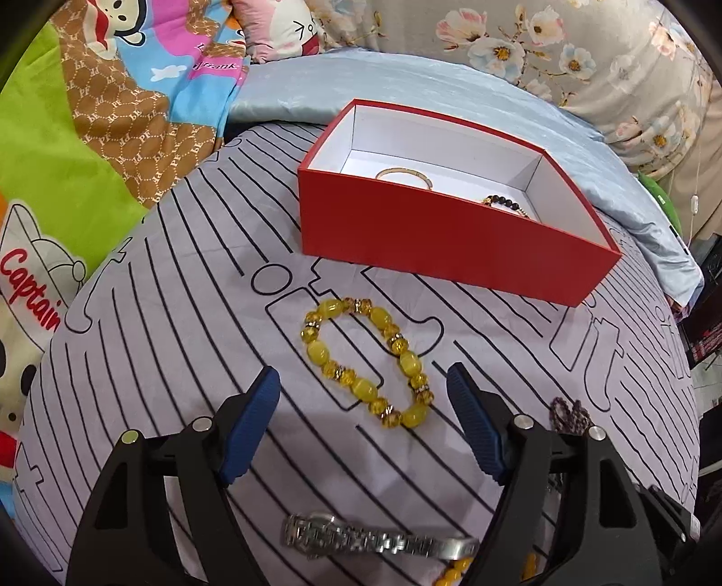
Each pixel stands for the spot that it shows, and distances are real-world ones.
What's the distance between the spot at (206, 163) and the spot at (423, 107)? Reply in plain English.
Measured in 3D, the distance from the spot at (206, 163) to the spot at (423, 107) is 311 mm.
What's the distance between the spot at (356, 117) and the spot at (280, 163)? Reply in plain English.
Measured in 3D, the distance from the spot at (356, 117) to the spot at (280, 163) is 97 mm.
What's the distance between the spot at (269, 407) and the spot at (391, 486)? Reply in plain English.
Measured in 3D, the distance from the spot at (269, 407) to the spot at (391, 486) is 69 mm.
quick check: the spot at (206, 163) or the spot at (391, 486) closer to cam? Reply in plain English.
Between the spot at (206, 163) and the spot at (391, 486), the one that comes first in depth is the spot at (391, 486).
what depth is the spot at (506, 432) at
Reply in plain English.
The distance from the camera to the spot at (506, 432) is 67 mm.
Nearer to camera: the spot at (423, 107), or the spot at (280, 163)? Reply in plain English.
Weighing the spot at (423, 107) against the spot at (280, 163) for camera distance, the nearer is the spot at (280, 163).
